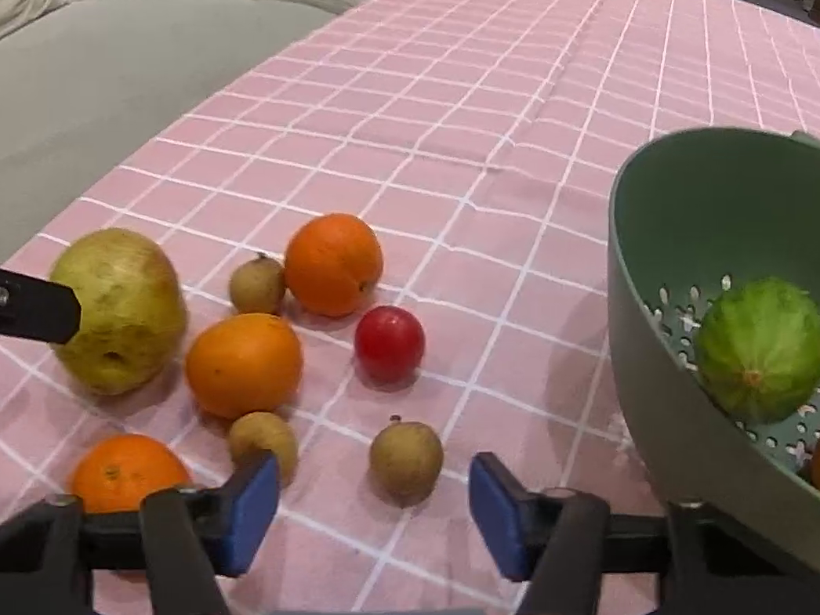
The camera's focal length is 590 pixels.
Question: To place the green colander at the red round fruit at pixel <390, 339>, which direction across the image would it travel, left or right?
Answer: left

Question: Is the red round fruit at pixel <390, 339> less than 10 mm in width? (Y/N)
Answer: N

